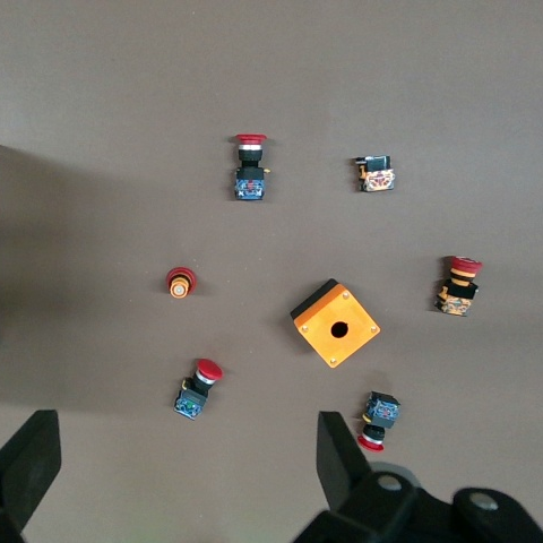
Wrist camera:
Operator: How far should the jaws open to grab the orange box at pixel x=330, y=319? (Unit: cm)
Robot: The physical width of the orange box at pixel x=330, y=319 comes out to 7.6 centimetres.
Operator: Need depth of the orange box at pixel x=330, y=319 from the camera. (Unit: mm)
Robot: The orange box at pixel x=330, y=319 is at a depth of 535 millimetres.
